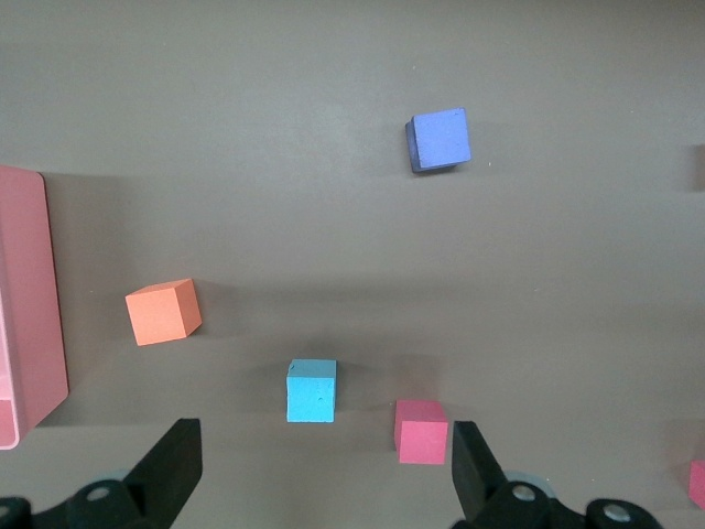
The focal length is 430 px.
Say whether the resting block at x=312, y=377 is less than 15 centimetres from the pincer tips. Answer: no
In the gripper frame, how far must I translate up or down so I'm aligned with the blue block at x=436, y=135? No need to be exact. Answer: up: 0.18 metres
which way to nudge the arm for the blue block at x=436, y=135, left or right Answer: right
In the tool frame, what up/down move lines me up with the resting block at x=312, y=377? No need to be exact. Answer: down: 0.10 metres
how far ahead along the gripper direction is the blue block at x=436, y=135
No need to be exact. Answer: 0.33 metres
